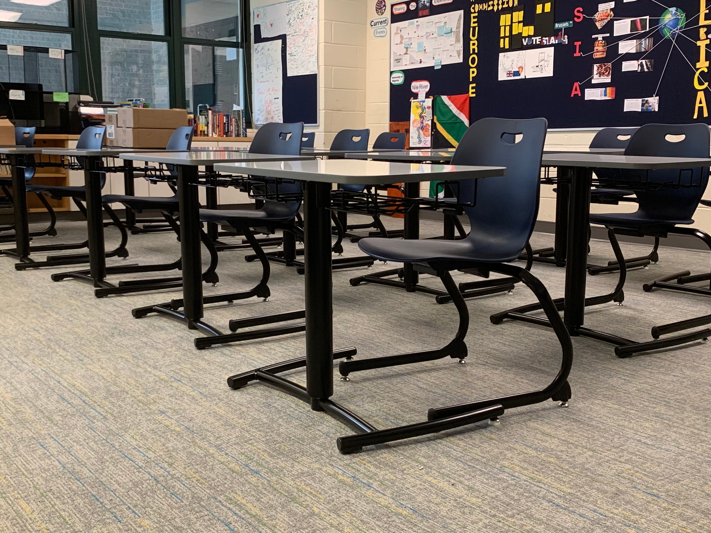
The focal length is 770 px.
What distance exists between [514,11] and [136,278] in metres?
4.02

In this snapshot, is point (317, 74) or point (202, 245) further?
point (317, 74)

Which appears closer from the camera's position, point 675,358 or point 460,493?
point 460,493

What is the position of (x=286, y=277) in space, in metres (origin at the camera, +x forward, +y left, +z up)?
(4.36, 0.39, -0.06)

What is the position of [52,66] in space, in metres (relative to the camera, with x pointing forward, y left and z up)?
(7.51, 2.97, 1.96)

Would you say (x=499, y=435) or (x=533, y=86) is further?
(x=533, y=86)

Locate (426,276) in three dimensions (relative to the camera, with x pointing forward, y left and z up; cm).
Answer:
(439, -41, -6)

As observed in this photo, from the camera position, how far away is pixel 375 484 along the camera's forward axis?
1736 millimetres

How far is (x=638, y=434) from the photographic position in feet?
6.71

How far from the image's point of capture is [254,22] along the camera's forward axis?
852cm

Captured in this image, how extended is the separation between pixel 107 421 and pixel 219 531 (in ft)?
2.41

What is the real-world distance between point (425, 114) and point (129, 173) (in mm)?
3373

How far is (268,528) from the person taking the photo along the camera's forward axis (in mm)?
1538

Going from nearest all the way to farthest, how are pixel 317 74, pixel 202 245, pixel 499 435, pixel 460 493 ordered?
1. pixel 460 493
2. pixel 499 435
3. pixel 202 245
4. pixel 317 74

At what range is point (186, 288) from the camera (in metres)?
3.13

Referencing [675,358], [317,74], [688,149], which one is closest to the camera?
[675,358]

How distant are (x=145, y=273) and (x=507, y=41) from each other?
380 cm

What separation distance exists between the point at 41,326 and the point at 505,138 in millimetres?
2056

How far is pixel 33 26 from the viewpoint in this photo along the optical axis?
7.41 m

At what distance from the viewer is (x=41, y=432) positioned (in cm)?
204

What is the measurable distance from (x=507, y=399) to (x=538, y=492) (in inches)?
18.9

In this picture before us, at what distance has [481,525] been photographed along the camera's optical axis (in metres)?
1.55

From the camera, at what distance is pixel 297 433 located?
2046 mm
